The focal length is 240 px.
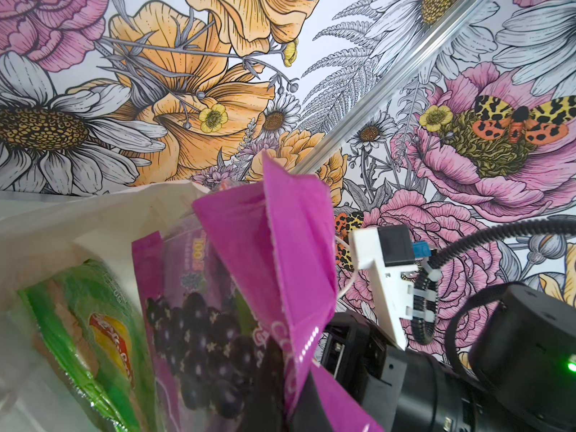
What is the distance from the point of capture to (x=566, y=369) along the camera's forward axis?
13.2 cm

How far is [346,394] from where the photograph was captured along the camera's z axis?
0.257 feet

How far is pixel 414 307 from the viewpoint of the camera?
0.202 metres

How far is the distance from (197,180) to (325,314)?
1.899 feet

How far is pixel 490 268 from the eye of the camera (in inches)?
19.42

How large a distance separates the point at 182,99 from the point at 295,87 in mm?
229

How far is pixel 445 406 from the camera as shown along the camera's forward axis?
0.168 metres

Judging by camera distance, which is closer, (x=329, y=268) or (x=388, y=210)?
(x=329, y=268)

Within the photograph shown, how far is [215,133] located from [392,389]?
0.490m

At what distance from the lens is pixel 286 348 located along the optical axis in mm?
71

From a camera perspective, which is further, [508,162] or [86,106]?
[508,162]

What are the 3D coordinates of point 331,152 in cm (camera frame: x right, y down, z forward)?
(12.7, -17.6, 70.9)

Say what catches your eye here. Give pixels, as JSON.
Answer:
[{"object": "green packet", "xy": [98, 328]}]

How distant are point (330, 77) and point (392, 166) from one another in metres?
0.254

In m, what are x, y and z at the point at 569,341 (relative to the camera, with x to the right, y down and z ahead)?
(0.149, 0.062, 0.132)

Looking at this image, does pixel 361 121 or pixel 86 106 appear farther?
pixel 361 121

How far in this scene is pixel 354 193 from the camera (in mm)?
672

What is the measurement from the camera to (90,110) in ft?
1.179
